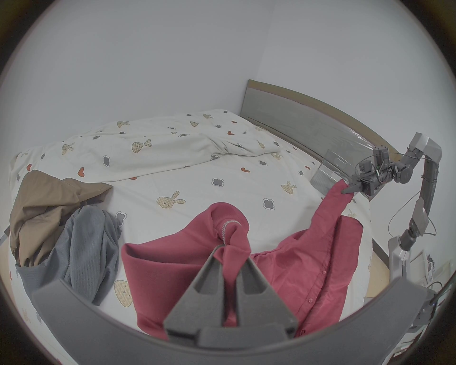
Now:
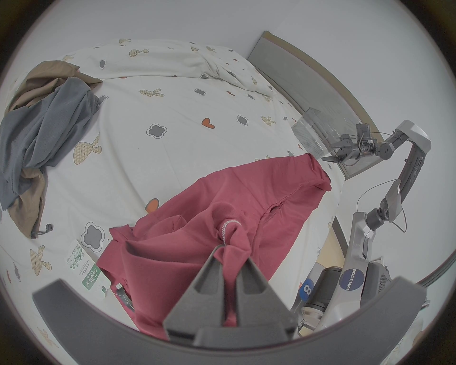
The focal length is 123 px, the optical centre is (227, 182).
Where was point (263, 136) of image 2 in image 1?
[292, 212]
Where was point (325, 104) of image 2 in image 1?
[328, 136]
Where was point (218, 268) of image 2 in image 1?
on the gripper
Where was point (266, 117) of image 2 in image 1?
[286, 184]
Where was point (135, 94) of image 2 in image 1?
[154, 207]
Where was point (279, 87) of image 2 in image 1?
[278, 132]
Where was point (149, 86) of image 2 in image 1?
[166, 189]
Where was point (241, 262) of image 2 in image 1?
on the gripper
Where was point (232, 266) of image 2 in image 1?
on the gripper
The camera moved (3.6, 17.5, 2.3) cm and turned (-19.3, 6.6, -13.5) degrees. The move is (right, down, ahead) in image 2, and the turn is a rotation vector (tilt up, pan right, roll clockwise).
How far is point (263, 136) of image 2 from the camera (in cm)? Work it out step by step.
In image 1: (292, 212)
Lens distortion: too large to triangulate
Depth by eye ≈ 41.5 cm
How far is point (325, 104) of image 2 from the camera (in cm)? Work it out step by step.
In image 1: (328, 136)
Lens distortion: too large to triangulate
Depth by eye ≈ 66.6 cm
